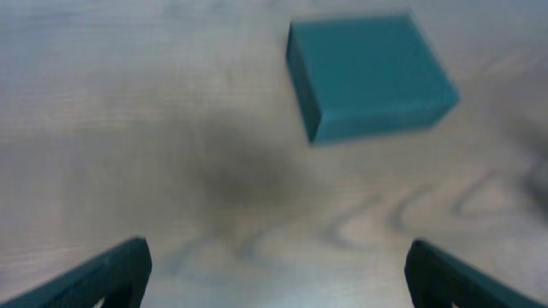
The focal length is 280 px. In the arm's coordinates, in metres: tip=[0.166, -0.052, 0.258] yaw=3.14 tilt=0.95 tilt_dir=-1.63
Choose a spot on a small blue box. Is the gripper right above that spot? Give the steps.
Small blue box: at (373, 88)
Spot straight below the gripper: (257, 289)
Offset right in the picture ≈ 0.146 m
Offset up in the picture ≈ 0.241 m
Picture right, in the arm's axes = (cos(yaw), sin(yaw)) = (cos(3.14), sin(3.14)) = (-1.000, 0.002)
Picture up, in the arm's axes = (-sin(yaw), cos(yaw)) = (-0.002, -1.000)
Move = offset right × picture right + offset up × picture up = 0.146 × (-1.000, 0.002) + 0.241 × (-0.002, -1.000) = (-0.146, -0.241) m
Goal = tip + move = (0.166, -0.052) + (-0.146, -0.241) = (0.020, -0.293) m
Distance to move = √((-0.146)² + (-0.241)²) = 0.282 m
Lined up (within 0.02 m)? 0.282 ≥ 0.02, so no
